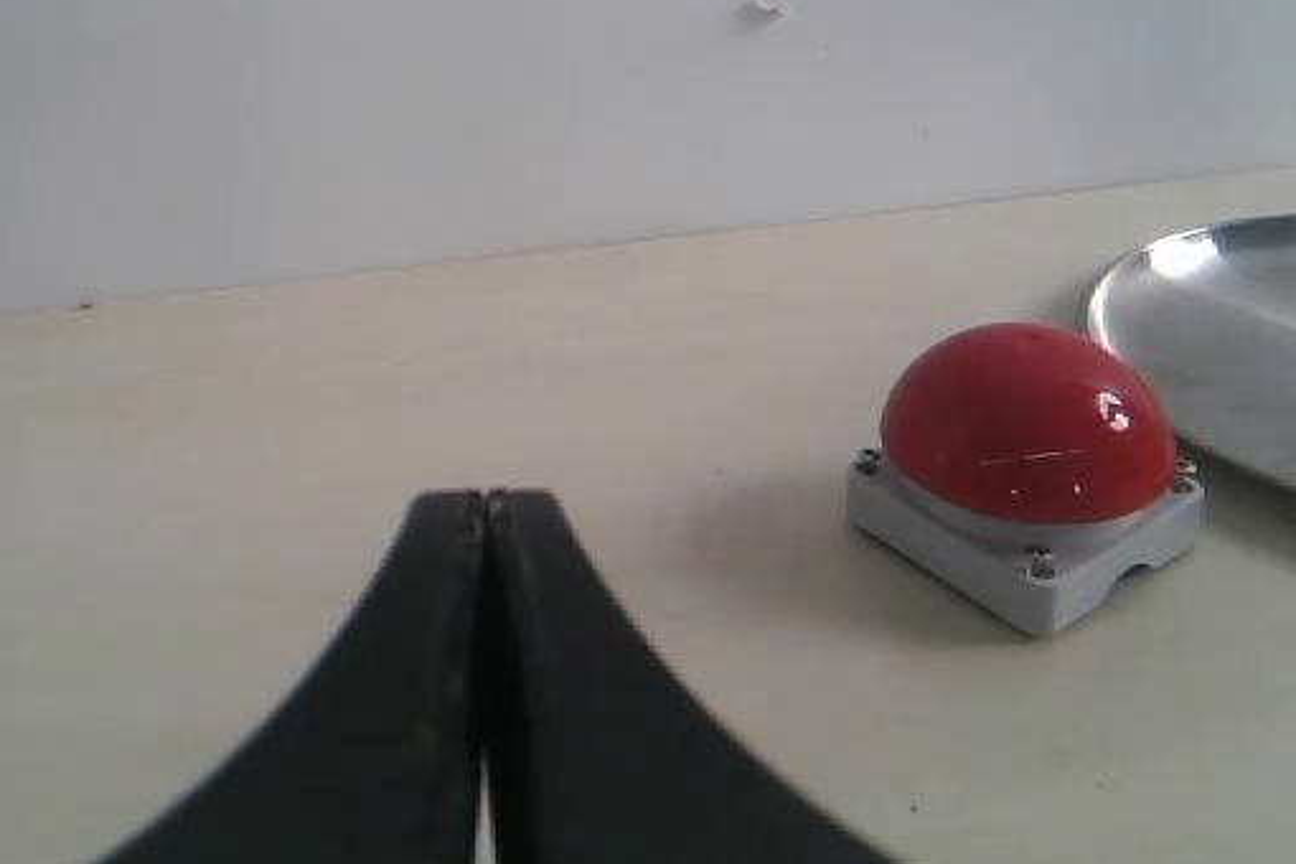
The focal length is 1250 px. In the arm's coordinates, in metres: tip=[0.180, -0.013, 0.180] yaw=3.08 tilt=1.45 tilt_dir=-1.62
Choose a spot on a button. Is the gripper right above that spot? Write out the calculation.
Button: at (1022, 433)
Where the gripper would land: below the picture
Offset right in the picture ~ 0.152 m
Offset up in the picture ~ 0.238 m
Picture right, in the arm's axes = (cos(yaw), sin(yaw)) = (cos(3.08), sin(3.08)) = (-0.998, 0.062)
Picture up, in the arm's axes = (-sin(yaw), cos(yaw)) = (-0.062, -0.998)
Move = offset right * picture right + offset up * picture up = 0.152 * (-0.998, 0.062) + 0.238 * (-0.062, -0.998) = (-0.166, -0.228) m
Target = tip + move = (0.180, -0.013) + (-0.166, -0.228) = (0.014, -0.241) m
Length of the move = sqrt((-0.166)**2 + (-0.228)**2) = 0.282 m
Lined up (within 0.02 m)? 0.282 >= 0.02, so no
